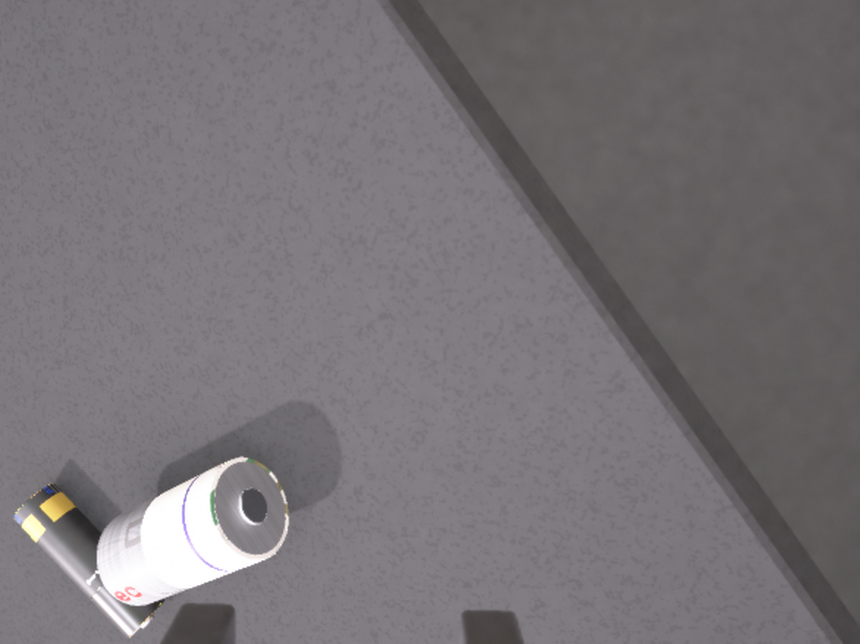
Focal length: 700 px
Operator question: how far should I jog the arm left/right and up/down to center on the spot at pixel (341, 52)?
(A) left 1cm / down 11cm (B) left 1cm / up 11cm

(B)

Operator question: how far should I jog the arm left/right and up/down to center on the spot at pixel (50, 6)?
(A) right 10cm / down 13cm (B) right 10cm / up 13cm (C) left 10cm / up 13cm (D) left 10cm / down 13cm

(C)

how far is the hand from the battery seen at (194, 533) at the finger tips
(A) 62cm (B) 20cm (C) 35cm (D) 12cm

(D)

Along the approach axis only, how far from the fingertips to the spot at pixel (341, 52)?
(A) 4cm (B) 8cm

(B)

